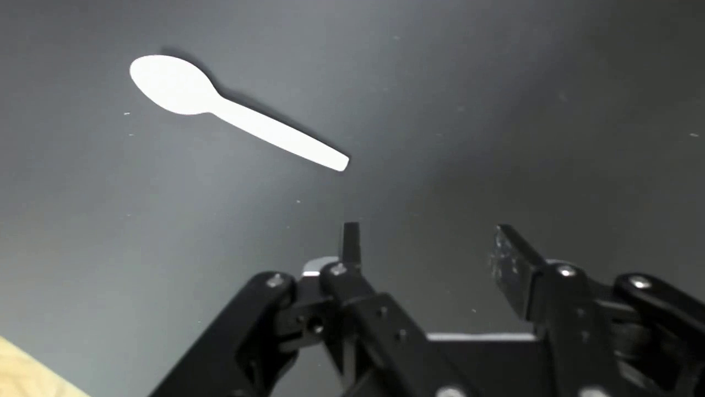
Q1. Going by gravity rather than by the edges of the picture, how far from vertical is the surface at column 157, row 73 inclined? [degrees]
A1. Approximately 89 degrees.

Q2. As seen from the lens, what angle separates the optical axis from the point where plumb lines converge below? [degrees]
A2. Approximately 29 degrees.

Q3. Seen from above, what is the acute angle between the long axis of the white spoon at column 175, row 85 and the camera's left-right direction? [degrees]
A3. Approximately 16 degrees.

